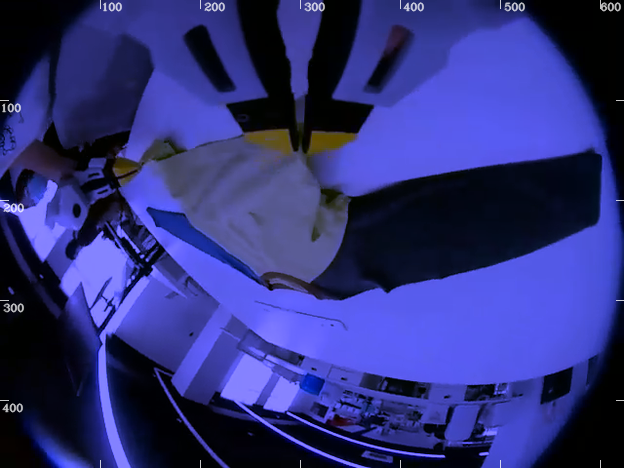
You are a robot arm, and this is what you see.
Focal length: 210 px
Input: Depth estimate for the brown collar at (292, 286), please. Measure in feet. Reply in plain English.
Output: It's 1.2 ft away.
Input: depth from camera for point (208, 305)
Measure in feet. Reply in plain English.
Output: 15.4 ft from the camera.
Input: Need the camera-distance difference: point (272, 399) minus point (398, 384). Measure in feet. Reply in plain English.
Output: 9.9 ft.
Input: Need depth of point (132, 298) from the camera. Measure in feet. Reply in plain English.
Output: Close to 10.8 ft.
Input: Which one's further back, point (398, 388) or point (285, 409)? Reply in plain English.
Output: The farther one is point (285, 409).
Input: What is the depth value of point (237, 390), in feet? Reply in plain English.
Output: 14.7 ft.
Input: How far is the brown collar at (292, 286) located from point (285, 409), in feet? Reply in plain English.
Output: Close to 26.3 ft.
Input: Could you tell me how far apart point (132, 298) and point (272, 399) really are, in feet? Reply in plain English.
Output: I get 17.3 ft.
